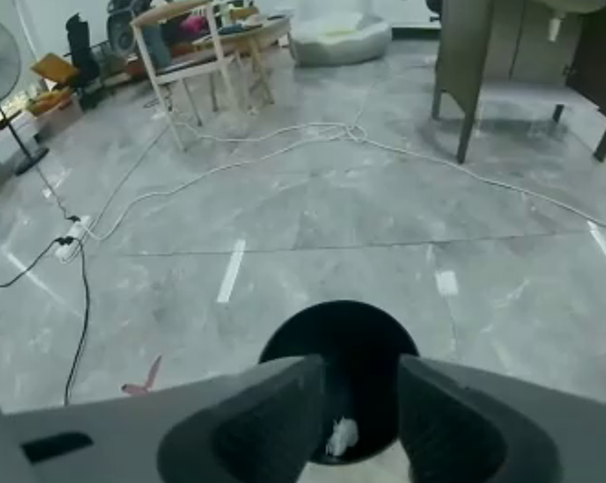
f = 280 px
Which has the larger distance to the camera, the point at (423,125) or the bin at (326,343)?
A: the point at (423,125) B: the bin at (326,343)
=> A: the point at (423,125)
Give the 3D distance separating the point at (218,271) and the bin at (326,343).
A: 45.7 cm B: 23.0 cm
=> A: 45.7 cm
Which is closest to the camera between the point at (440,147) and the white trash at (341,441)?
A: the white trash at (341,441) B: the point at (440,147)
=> A: the white trash at (341,441)
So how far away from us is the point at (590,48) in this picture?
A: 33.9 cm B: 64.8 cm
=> B: 64.8 cm
